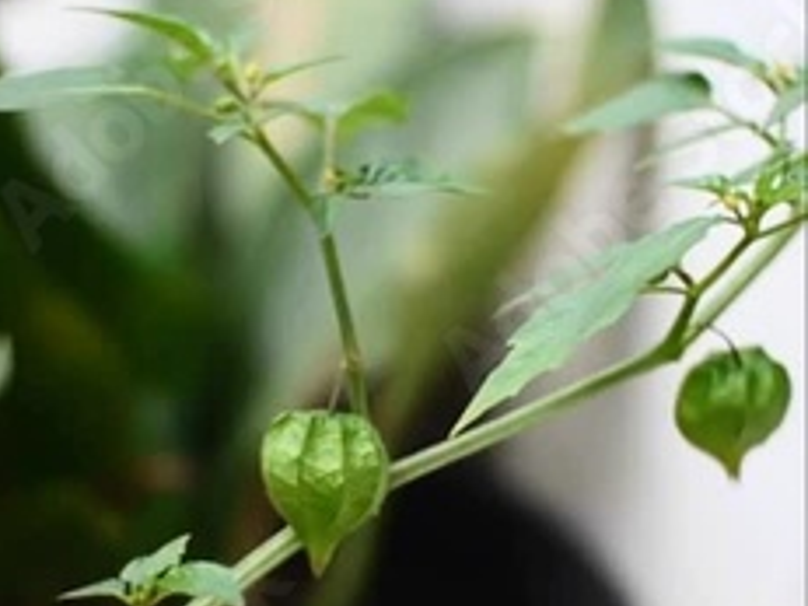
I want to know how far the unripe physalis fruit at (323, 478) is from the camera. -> Its depth is about 49 cm.
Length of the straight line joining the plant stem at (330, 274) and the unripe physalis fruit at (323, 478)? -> Around 4 cm.
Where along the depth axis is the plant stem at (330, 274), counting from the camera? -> I'd estimate 51 cm.
